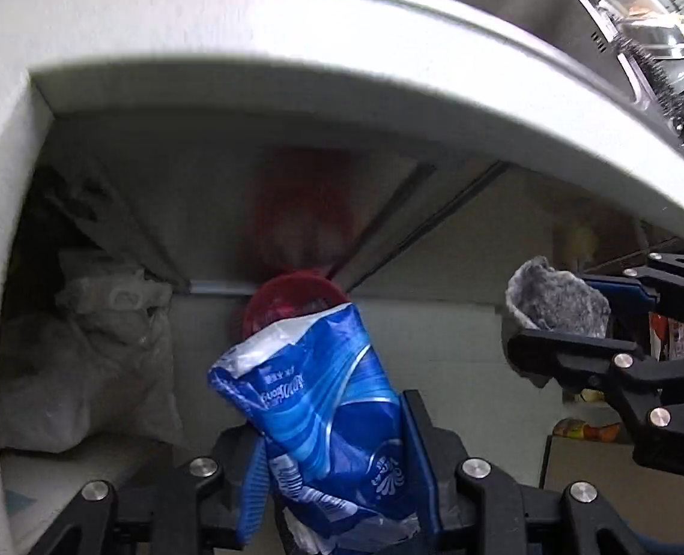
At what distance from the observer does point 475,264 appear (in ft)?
2.192

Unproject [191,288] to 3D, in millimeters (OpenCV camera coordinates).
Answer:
(-353, 23, 812)

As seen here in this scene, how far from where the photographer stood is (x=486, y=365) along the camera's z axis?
1.059m

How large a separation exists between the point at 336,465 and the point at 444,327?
1007 millimetres

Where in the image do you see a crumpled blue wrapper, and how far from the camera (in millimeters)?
(325, 427), 92 millimeters

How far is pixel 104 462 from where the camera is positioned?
413 millimetres

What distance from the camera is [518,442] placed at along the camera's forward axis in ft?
3.369

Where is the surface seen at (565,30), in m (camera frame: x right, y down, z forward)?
(0.347, -0.393, 0.397)

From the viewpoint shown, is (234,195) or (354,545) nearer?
(354,545)

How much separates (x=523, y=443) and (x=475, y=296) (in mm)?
555

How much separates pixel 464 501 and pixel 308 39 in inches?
8.75

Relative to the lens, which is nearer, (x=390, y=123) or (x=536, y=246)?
(x=390, y=123)

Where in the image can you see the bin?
(292, 298)

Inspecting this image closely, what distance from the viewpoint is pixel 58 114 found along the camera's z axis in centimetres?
19.4

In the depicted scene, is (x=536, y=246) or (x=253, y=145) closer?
(x=253, y=145)

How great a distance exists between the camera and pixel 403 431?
0.319 ft

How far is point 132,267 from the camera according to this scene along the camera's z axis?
59.2cm

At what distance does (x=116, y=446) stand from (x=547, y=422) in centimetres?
127.9

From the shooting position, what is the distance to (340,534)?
0.294 ft
